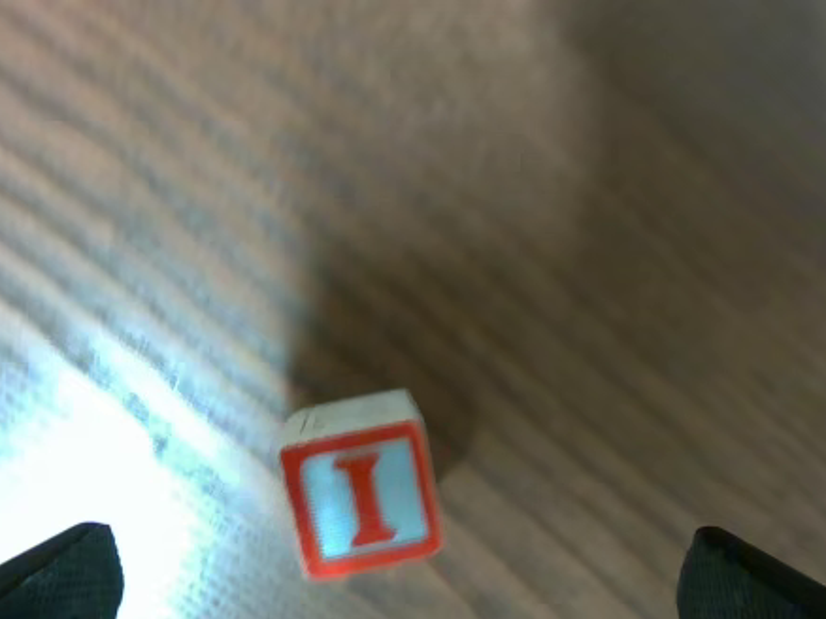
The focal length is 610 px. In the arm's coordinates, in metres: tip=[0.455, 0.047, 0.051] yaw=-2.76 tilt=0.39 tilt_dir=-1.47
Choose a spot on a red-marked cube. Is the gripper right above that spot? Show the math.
Red-marked cube: at (355, 442)
Going straight down, the gripper lands at: (374, 493)
Gap right in the picture: about -0.004 m
Gap up in the picture: about 0.010 m
Picture right, in the arm's axes = (cos(yaw), sin(yaw)) = (cos(-2.76), sin(-2.76)) = (-0.928, -0.372)
Picture up, in the arm's axes = (-sin(yaw), cos(yaw)) = (0.372, -0.928)
Move = gap right * picture right + gap up * picture up = -0.004 * (-0.928, -0.372) + 0.010 * (0.372, -0.928) = (0.007, -0.008) m
New position = tip + move = (0.455, 0.047) + (0.007, -0.008) = (0.462, 0.039) m
Length of the move = sqrt(0.007^2 + (-0.008)^2) = 0.011 m
Lined up (within 0.02 m)? 0.011 < 0.02, so yes
